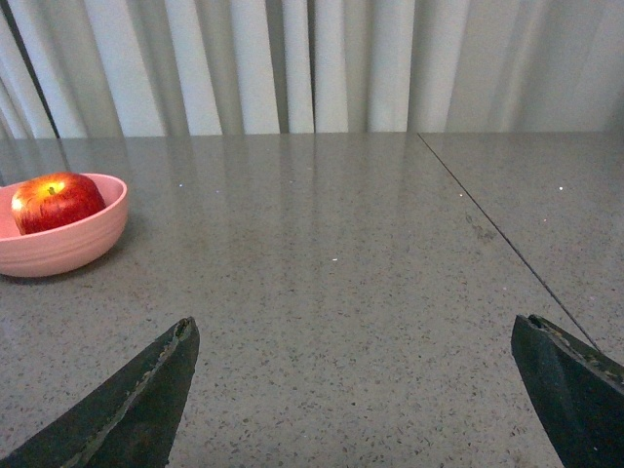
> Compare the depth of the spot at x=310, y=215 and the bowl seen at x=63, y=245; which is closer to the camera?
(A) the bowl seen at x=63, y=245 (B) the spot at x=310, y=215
A
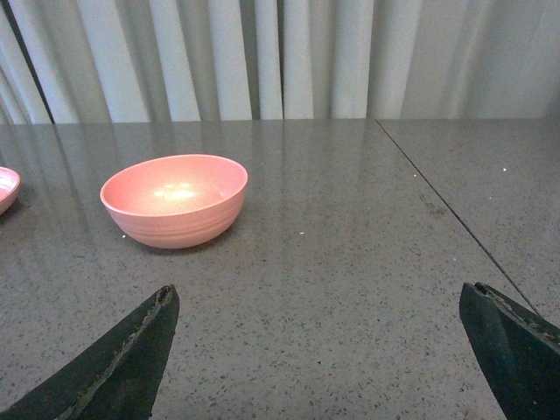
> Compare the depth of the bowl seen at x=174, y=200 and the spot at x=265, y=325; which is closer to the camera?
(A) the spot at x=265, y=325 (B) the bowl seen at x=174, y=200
A
